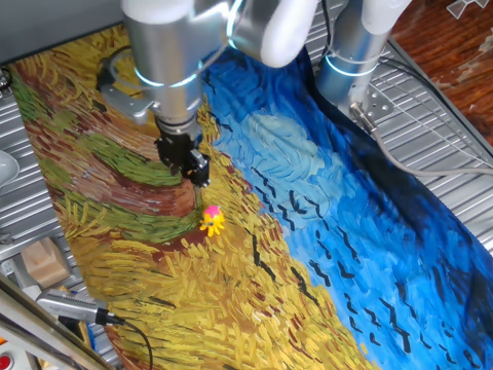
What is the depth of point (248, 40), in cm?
66.3
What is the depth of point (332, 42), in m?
1.050
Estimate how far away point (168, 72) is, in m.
0.673
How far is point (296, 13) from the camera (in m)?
0.633
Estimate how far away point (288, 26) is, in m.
0.634
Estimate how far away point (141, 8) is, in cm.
58.8
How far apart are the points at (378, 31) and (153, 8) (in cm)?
55.8
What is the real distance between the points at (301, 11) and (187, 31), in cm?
15.6
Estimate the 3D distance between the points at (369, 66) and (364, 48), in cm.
6.8
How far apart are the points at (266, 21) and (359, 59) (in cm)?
46.4
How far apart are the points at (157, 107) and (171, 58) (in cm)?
10.7
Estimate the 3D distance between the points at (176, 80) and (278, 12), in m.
0.173
